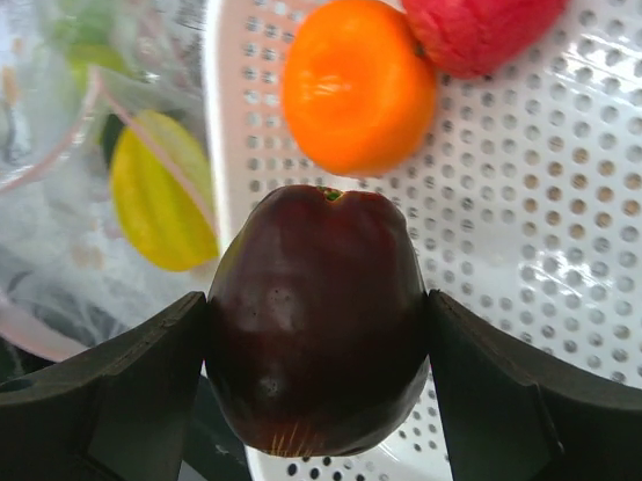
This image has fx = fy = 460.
Distance from camera to the dark maroon plum located at (316, 320): does it exceed 6 cm?
A) No B) Yes
Answer: B
Tell me how far into the scene the spot at pixel (122, 276) sits, measured from the camera.
A) 47.8 cm B) 174.8 cm C) 91.4 cm
Answer: A
Which is farther away in this picture, the spot at pixel (372, 148) or the spot at pixel (513, 16)?
A) the spot at pixel (513, 16) B) the spot at pixel (372, 148)
Answer: B
How much more distant than the spot at pixel (453, 23) is the spot at pixel (506, 226)?
A) 24.6 cm B) 12.5 cm C) 3.2 cm D) 6.4 cm
Answer: D
If you measured straight from the dark maroon plum located at (316, 320) to the spot at pixel (513, 16) with a ruler, what would you get?
A) 5.7 cm B) 21.6 cm C) 13.8 cm D) 8.9 cm
Answer: C
